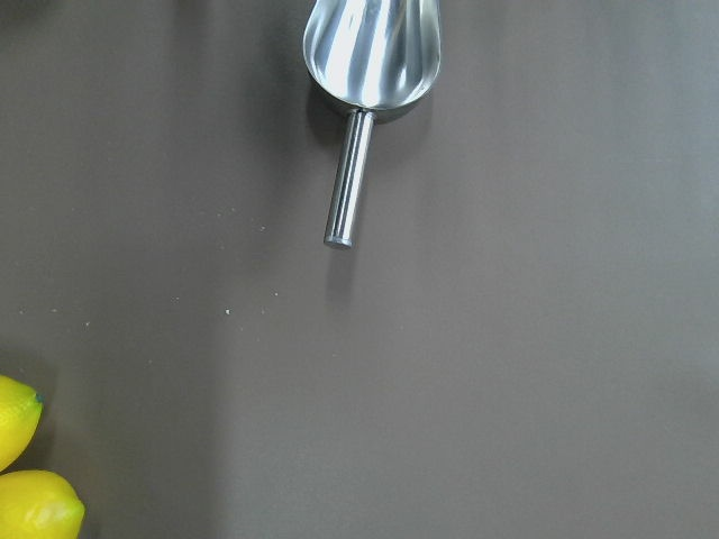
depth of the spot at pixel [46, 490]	32.0 cm
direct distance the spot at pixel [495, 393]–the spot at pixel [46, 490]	30.7 cm
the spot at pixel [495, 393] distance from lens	39.0 cm
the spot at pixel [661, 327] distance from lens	40.5 cm
